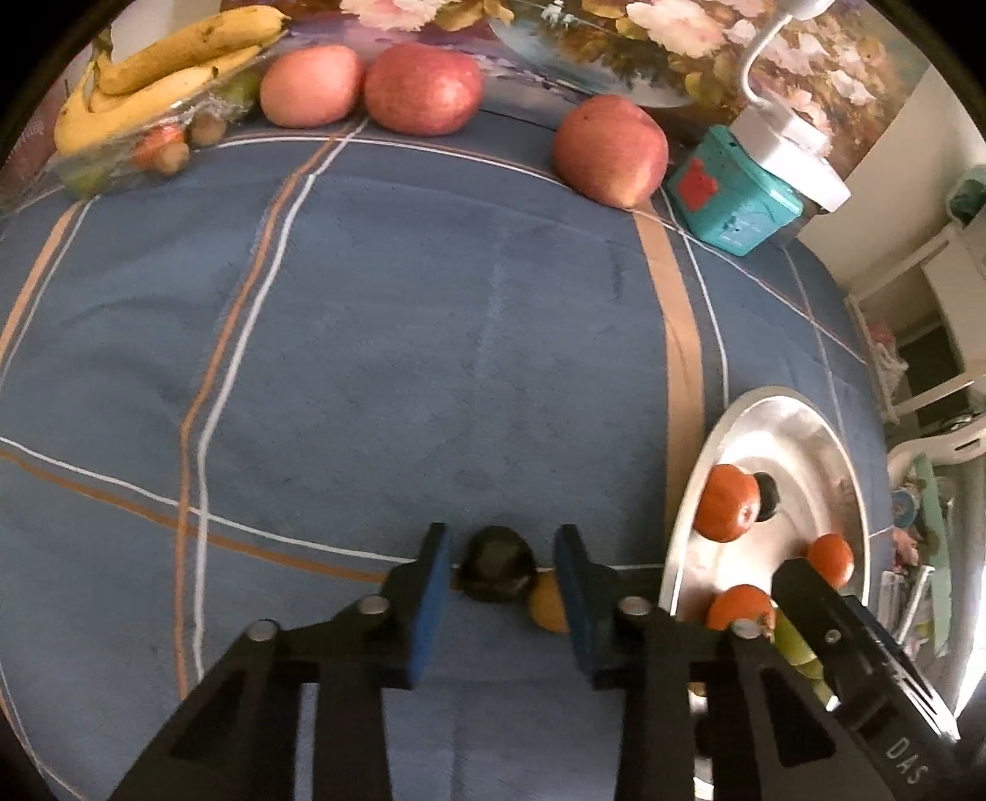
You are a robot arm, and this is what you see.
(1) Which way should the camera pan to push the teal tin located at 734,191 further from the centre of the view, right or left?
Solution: Left.
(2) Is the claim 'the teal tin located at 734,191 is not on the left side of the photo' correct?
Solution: Yes.
